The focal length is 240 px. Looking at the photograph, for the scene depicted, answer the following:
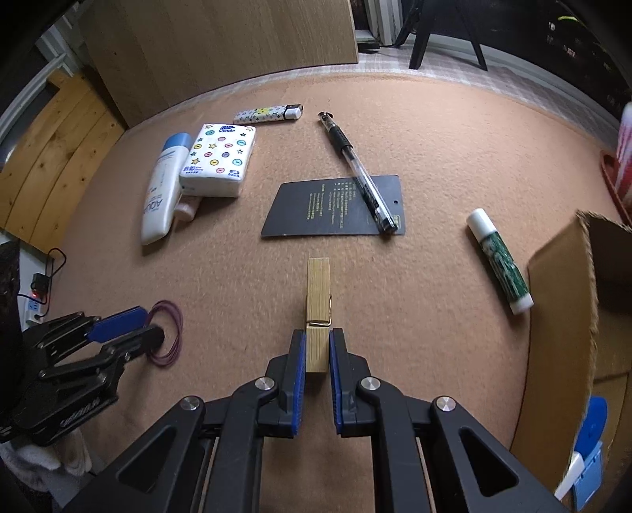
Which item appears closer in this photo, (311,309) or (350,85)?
(311,309)

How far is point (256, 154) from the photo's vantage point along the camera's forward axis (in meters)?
0.208

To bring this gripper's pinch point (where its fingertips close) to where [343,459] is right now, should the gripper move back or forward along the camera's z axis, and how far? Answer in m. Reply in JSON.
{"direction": "back", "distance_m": 0.018}

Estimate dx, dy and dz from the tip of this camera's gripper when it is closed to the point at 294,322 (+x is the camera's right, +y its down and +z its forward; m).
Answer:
(-0.015, -0.006, 0.017)

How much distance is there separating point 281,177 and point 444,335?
0.552ft

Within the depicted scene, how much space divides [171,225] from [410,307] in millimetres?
218

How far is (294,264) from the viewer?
16.0 cm

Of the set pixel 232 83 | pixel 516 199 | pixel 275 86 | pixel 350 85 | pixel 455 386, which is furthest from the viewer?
pixel 232 83

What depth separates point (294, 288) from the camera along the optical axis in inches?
6.06

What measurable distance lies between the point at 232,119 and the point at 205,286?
8.56 inches

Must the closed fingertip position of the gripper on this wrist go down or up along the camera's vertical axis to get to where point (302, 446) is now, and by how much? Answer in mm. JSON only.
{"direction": "down", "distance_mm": 67}

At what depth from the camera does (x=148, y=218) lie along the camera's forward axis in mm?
186

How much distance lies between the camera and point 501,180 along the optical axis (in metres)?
0.146

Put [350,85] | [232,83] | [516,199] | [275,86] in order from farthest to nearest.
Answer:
[232,83] → [275,86] → [350,85] → [516,199]

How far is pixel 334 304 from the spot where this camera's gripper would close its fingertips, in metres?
0.025

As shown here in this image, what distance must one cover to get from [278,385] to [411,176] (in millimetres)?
164

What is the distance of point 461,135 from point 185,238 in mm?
268

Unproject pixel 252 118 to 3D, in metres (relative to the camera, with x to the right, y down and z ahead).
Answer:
(-0.071, -0.170, 0.223)

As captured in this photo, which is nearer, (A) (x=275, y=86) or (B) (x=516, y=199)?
(B) (x=516, y=199)

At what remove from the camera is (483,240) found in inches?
4.95

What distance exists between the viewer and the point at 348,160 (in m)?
0.173

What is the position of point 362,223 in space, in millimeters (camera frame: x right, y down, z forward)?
(30, -33, 158)

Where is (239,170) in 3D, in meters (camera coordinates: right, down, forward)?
(-0.062, -0.082, 0.175)

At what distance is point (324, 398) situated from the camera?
12.7cm

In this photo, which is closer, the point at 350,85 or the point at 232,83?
the point at 350,85

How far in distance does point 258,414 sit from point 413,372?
0.091 metres

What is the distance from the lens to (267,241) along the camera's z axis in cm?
17.1
